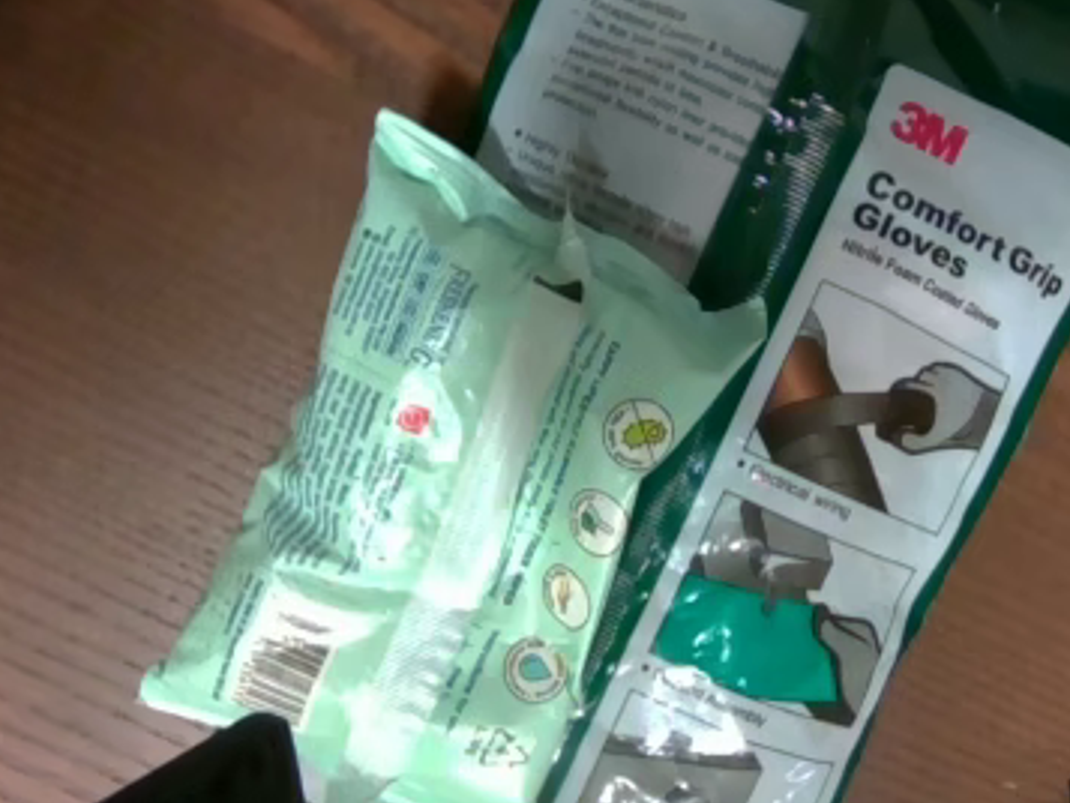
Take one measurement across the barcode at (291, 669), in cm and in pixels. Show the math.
Actual span ≈ 1.4 cm
Endpoints: (249, 653), (316, 679)
Span in the image = √((316 - 249)² + (679 - 653)²) = 72 px
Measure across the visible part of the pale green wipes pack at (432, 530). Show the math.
Actual span ≈ 11.8 cm
Endpoints: (324, 771), (572, 223)
Span in the image = √((572 - 324)² + (771 - 223)²) = 602 px
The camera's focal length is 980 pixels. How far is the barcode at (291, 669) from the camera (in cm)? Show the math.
Distance from the camera = focal length × actual span / span in the image = 980 × 1.4 / 72 = 19.1 cm
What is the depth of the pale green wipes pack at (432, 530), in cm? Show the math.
Distance from the camera = focal length × actual span / span in the image = 980 × 11.8 / 602 = 19.2 cm
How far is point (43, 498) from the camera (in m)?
0.207
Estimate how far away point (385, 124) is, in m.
0.180
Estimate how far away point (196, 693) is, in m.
0.189
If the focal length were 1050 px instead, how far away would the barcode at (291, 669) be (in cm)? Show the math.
Distance from the camera = focal length × actual span / span in the image = 1050 × 1.4 / 72 = 20.4 cm
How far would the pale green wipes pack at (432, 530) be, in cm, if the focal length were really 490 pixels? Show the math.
Distance from the camera = focal length × actual span / span in the image = 490 × 11.8 / 602 = 9.6 cm
